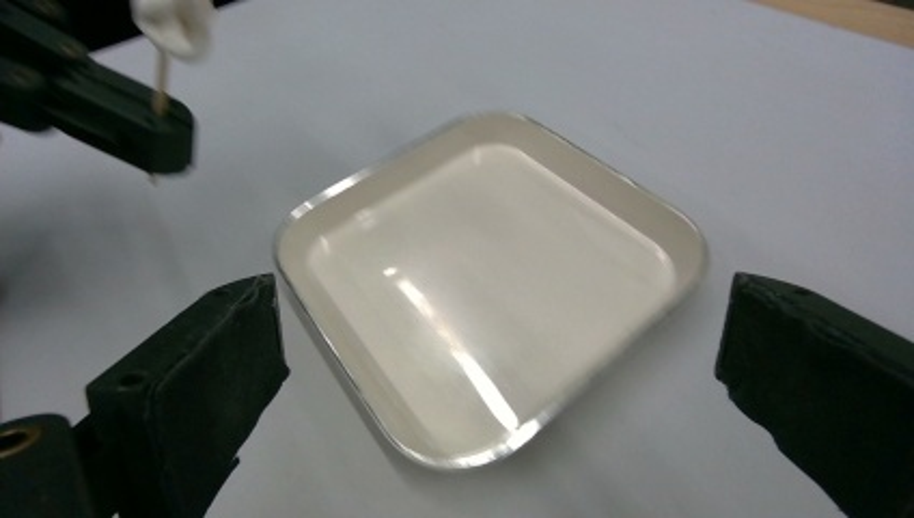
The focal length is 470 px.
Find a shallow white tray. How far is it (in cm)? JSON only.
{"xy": [483, 264], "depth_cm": 21.6}
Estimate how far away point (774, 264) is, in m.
0.200
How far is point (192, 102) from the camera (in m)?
0.342
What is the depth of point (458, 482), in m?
0.161
